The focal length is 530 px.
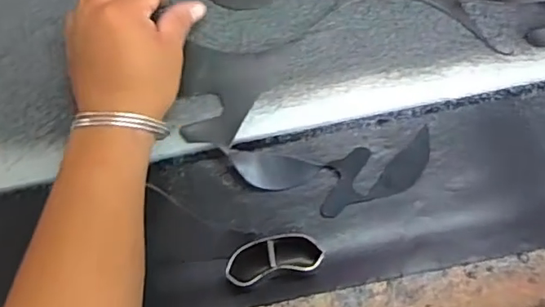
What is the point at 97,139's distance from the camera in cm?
35.1

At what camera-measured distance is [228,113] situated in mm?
434

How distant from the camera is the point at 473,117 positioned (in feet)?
1.532

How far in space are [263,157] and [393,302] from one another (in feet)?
0.542

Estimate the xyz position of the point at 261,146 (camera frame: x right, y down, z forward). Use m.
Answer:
(-0.008, -0.006, 0.466)

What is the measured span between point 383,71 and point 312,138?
86mm

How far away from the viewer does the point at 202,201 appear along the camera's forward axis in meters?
0.462

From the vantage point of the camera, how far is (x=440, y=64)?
1.426 ft

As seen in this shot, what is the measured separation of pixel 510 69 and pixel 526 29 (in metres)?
0.036

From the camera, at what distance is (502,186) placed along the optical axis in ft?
1.498

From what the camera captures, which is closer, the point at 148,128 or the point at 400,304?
the point at 148,128

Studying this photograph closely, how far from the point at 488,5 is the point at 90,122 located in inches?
12.91

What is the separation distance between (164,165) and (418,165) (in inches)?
8.76

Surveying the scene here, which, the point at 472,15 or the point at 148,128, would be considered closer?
the point at 148,128

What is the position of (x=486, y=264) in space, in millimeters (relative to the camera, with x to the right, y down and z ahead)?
(184, 95, 442)

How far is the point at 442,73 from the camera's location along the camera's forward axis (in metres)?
0.436

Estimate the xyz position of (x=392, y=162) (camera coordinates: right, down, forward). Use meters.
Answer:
(0.107, 0.008, 0.465)

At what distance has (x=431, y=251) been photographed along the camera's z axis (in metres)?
0.446

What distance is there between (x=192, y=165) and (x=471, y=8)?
0.271 meters

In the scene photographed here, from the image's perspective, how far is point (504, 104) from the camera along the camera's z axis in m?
0.467

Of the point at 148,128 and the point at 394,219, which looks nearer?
the point at 148,128
